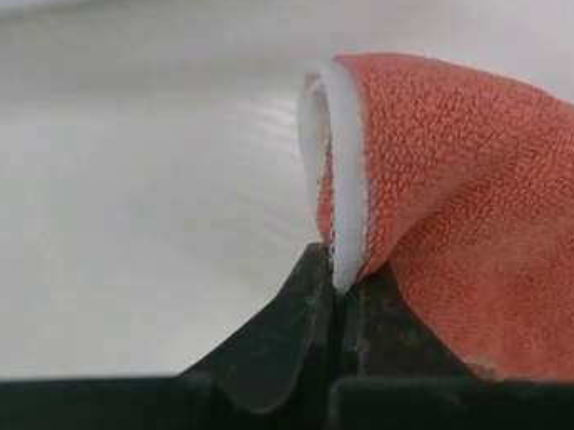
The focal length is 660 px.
Which is nearest the camera out of the spot at (x=281, y=319) and the spot at (x=117, y=107)?
=> The spot at (x=281, y=319).
how far away is the spot at (x=484, y=105) from the camera in this shot
Round it.
=> 13cm.
Determine whether the spot at (x=146, y=242) is positioned at a distance of less than 14cm from the camera. (Y/N)
=> N.
how about the spot at (x=286, y=255), is it farther than 57cm from the camera
(Y/N)
=> N.
Work out how far the spot at (x=187, y=352) is from the camera's viewpoint. Round it.
=> 28cm.
